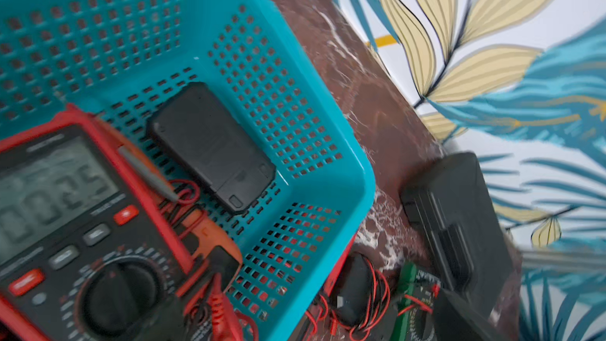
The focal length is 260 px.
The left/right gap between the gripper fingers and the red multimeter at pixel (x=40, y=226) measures 0.14 m to the left.
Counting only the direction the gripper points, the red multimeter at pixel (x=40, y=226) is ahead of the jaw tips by 0.04 m.
